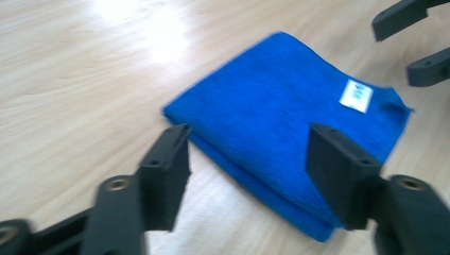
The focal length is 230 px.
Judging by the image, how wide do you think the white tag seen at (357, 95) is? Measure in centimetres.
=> 2.3 cm or so.
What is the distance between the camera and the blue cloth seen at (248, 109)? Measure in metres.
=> The camera is 0.180 m from the blue cloth seen at (248, 109).
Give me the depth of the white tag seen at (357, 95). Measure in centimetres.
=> The white tag seen at (357, 95) sits about 20.1 cm away.
